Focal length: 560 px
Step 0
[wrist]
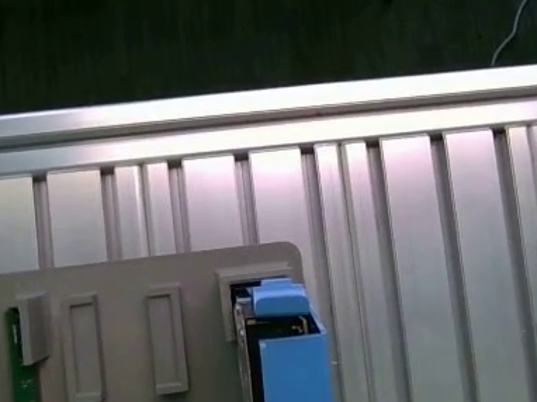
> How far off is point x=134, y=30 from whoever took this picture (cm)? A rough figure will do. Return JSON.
{"answer_cm": 118}
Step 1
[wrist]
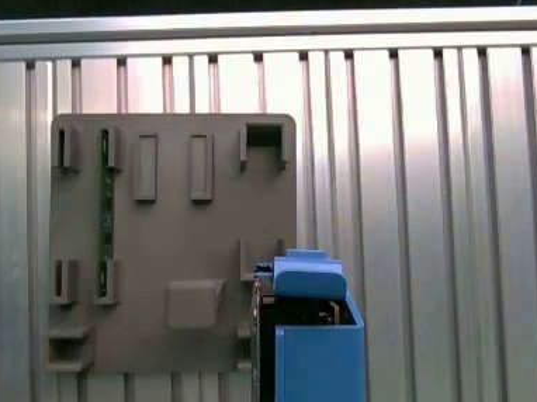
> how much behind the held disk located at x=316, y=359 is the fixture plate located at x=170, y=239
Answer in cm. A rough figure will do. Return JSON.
{"answer_cm": 34}
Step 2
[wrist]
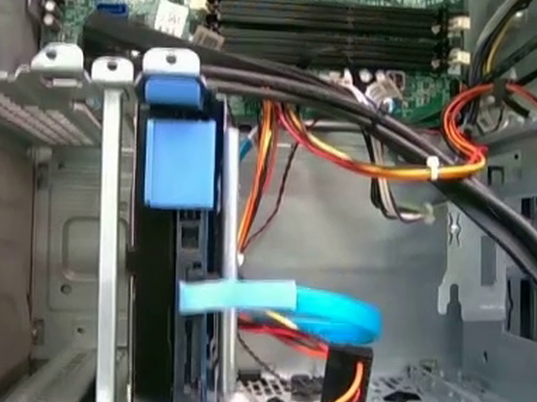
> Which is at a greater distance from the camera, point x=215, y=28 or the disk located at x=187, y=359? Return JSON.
{"answer": "point x=215, y=28"}
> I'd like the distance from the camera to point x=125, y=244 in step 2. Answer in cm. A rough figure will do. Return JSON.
{"answer_cm": 18}
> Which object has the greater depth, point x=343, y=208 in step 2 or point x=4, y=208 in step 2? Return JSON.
{"answer": "point x=343, y=208 in step 2"}
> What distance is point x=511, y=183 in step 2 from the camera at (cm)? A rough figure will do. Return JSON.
{"answer_cm": 29}
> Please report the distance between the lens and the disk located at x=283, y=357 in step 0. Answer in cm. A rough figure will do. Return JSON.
{"answer_cm": 16}
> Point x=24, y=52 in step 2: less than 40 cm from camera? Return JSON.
{"answer": true}
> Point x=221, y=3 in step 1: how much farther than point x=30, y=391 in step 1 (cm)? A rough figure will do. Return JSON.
{"answer_cm": 86}
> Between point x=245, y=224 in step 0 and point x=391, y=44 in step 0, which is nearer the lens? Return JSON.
{"answer": "point x=245, y=224 in step 0"}
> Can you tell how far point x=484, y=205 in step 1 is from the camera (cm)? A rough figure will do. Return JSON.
{"answer_cm": 49}
